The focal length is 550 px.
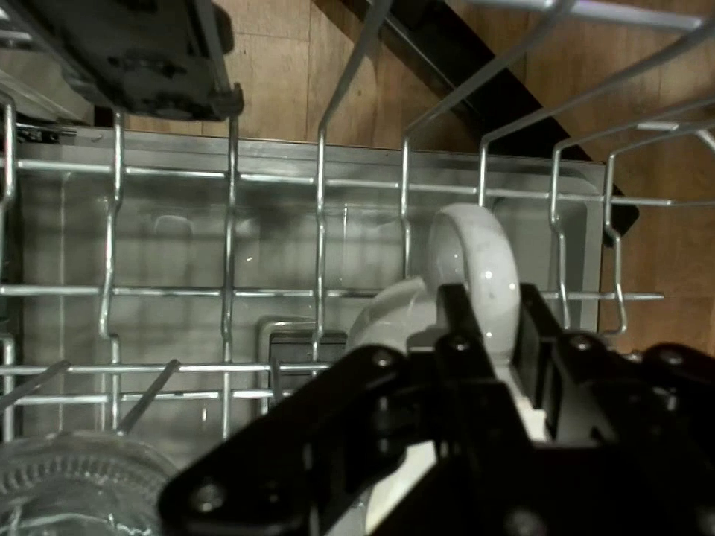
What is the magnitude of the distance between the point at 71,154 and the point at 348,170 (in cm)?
30.9

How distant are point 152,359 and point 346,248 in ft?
0.888

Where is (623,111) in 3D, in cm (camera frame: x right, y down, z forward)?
(44.3, -26.2, 88.6)

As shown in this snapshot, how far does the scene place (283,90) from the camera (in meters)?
0.826

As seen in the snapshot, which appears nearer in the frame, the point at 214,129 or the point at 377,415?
the point at 377,415

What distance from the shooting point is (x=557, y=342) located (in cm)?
13.0

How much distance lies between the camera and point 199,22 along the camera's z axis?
0.475ft

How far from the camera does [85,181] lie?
0.643m

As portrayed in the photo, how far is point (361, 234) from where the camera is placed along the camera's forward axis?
69.5cm

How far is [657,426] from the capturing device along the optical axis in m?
0.089

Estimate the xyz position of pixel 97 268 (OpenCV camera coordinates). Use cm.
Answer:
(-29.3, 0.0, 63.9)

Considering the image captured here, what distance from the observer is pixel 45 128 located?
62.8 centimetres

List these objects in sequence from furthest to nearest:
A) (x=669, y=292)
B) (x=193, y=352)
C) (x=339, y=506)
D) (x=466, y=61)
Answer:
(x=669, y=292) → (x=466, y=61) → (x=193, y=352) → (x=339, y=506)

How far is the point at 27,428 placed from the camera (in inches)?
24.12

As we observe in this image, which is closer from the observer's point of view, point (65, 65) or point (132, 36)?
point (132, 36)

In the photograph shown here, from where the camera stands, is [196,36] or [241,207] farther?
[241,207]

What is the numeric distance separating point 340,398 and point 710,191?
1.033m

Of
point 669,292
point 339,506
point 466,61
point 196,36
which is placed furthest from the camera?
point 669,292

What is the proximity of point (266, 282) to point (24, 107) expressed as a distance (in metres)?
0.315

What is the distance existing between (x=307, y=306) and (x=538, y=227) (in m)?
0.312

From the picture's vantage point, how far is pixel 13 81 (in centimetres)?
51.3

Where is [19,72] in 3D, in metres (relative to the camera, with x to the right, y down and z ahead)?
(-0.303, -0.176, 0.514)

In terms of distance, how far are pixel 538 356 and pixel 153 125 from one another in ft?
2.515
